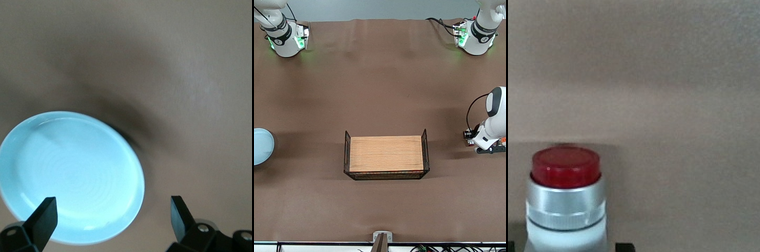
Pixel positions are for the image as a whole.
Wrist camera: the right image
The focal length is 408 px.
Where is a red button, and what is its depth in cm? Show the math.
Location: (565, 184)
Edge pixels: (532, 166), (599, 166)
Apparent size = 599 - 532 = 67 px
Real size ≈ 2.3 cm
Depth = focal length · real size / apparent size = 408 · 2.3 / 67 = 14.0 cm
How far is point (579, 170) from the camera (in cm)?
13.4
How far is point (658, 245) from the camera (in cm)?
17.2
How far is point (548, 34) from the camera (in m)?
0.14
